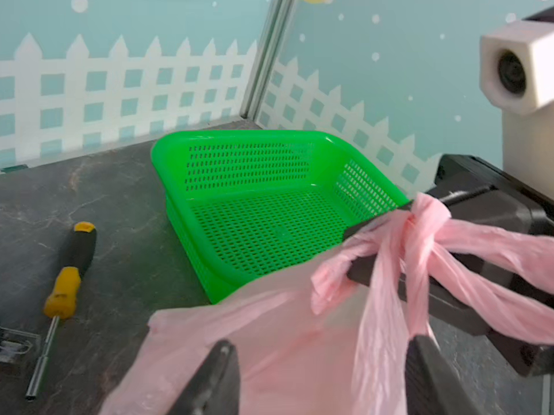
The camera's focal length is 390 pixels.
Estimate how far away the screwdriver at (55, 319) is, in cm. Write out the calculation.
Actual size ≈ 17.5 cm
Opposite edges: (28, 400), (88, 222)
Size in pixels = √((88 − 28)² + (400 − 222)²) = 188 px
Depth = focal length × actual size ÷ size in pixels = 390 × 17.5 ÷ 188 = 36.3 cm
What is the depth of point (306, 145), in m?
0.708
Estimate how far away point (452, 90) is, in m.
0.686
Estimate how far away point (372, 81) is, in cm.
76.5
